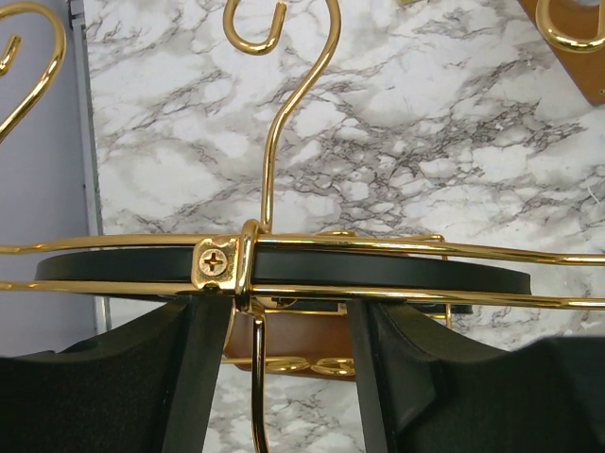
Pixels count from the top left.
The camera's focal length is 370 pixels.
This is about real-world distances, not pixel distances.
Query: What distance is there between the spot at column 202, row 318 and the spot at column 361, row 209?
Result: Approx. 31.4 centimetres
Query: What distance is there between the spot at column 531, row 24 and the spot at column 307, row 410?
Result: Approx. 49.9 centimetres
Query: What distance is there between the spot at column 490, row 291 and the spot at column 461, row 40?
Result: Approx. 41.9 centimetres
Query: Looking at this photo, what's the depth of the spot at column 307, row 410?
Result: Approx. 36.9 centimetres
Query: the depth at the spot at column 490, row 291?
Result: Approx. 11.2 centimetres
Query: in the picture how much farther away the spot at column 361, row 209 is than the spot at column 202, row 318
Result: Approx. 29.7 centimetres
Query: what is distance of the spot at column 531, row 24 to the camera
Result: Approx. 42.7 centimetres
